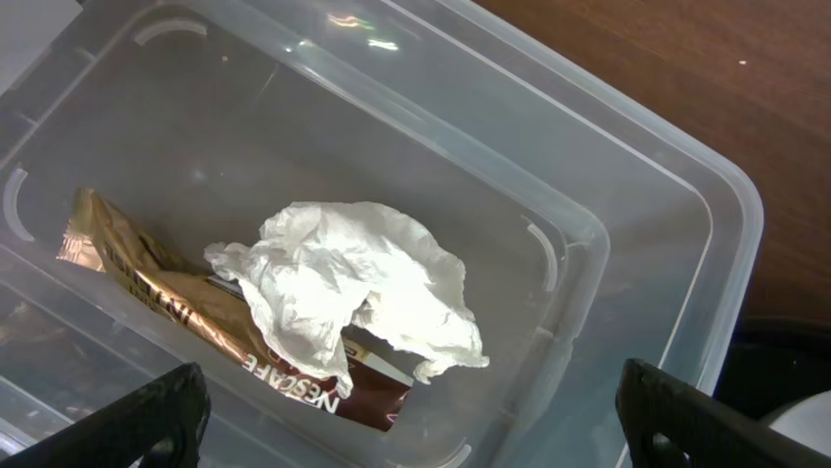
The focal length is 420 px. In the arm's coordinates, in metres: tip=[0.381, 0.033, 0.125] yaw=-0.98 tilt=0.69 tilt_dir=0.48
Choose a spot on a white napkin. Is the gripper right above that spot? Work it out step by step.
White napkin: pixel (342, 254)
Going straight down, the gripper lands at: (393, 357)
Gap right in the image ~ -0.023 m
Gap up in the image ~ 0.042 m
Image right, in the arm's axes = (cos(yaw), sin(yaw)) = (cos(-0.98), sin(-0.98)) = (0.557, -0.830)
Image up, in the arm's axes = (-sin(yaw), cos(yaw)) = (0.830, 0.557)
Move = gap right * image right + gap up * image up = -0.023 * (0.557, -0.830) + 0.042 * (0.830, 0.557) = (0.022, 0.042) m
Goal = tip + move = (0.381, 0.033) + (0.022, 0.042) = (0.403, 0.075) m
Length of the move = sqrt(0.022**2 + 0.042**2) = 0.047 m
Lined up (within 0.02 m)? 0.047 >= 0.02, so no
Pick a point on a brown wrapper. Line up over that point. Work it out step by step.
Brown wrapper: pixel (108, 245)
Going straight down, the gripper lands at: (393, 357)
Gap right in the image ~ -0.129 m
Gap up in the image ~ 0.047 m
Image right, in the arm's axes = (cos(yaw), sin(yaw)) = (cos(-0.98), sin(-0.98)) = (0.557, -0.830)
Image up, in the arm's axes = (-sin(yaw), cos(yaw)) = (0.830, 0.557)
Move = gap right * image right + gap up * image up = -0.129 * (0.557, -0.830) + 0.047 * (0.830, 0.557) = (-0.033, 0.133) m
Goal = tip + move = (0.381, 0.033) + (-0.033, 0.133) = (0.348, 0.166) m
Length of the move = sqrt((-0.033)**2 + 0.133**2) = 0.137 m
Lined up already (within 0.02 m)? 0.137 >= 0.02, so no
